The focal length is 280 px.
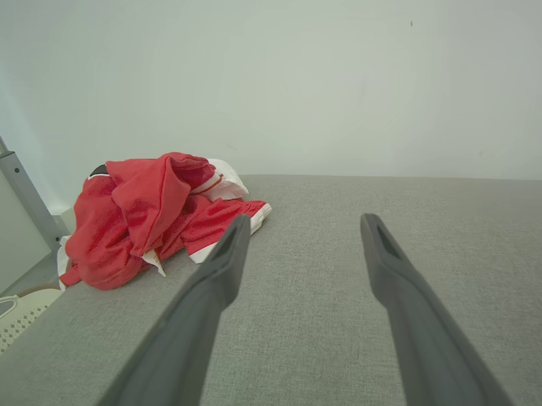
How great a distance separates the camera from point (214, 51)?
1.956 ft

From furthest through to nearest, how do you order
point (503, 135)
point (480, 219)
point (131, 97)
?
point (131, 97)
point (503, 135)
point (480, 219)

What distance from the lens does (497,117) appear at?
1.656ft

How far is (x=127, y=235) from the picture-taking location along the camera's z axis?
31.1 cm

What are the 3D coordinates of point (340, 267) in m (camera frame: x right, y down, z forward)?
(0.072, 0.067, 0.271)

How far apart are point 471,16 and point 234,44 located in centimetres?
45.2

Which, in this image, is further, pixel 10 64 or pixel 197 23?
pixel 10 64

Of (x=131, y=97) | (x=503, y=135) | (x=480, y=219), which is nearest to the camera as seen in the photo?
(x=480, y=219)

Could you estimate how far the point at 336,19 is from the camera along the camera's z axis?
0.511 metres

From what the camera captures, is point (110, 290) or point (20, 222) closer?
point (110, 290)

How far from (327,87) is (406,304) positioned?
0.576 m

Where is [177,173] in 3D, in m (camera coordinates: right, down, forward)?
(-0.103, -0.033, 0.317)

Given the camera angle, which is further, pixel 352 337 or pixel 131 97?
pixel 131 97

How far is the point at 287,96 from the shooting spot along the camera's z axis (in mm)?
599

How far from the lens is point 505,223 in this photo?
0.960 ft

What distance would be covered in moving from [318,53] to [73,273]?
1.798ft

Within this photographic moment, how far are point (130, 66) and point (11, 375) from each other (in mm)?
634

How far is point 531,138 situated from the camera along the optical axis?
50.2cm

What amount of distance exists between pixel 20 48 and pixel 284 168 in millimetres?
715

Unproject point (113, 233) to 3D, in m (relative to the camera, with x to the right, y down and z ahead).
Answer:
(-0.164, 0.032, 0.300)

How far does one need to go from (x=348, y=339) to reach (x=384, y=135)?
19.31 inches

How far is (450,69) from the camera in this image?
49.3 cm

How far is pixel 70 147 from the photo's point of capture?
0.811 meters
